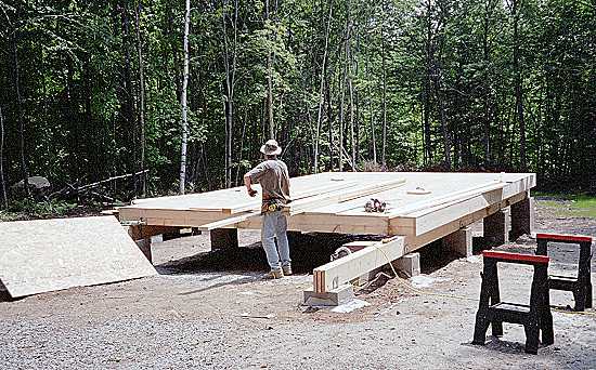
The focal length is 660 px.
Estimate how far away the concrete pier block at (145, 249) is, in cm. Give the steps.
Opposite edges: (135, 240), (152, 263)
Actual size: about 37.1 cm
Size in pixels = sqrt((152 - 135)^2 + (263 - 240)^2) = 29 px
Depth = focal length * actual size / size in pixels = 660 * 37.1 / 29 = 844.3 cm
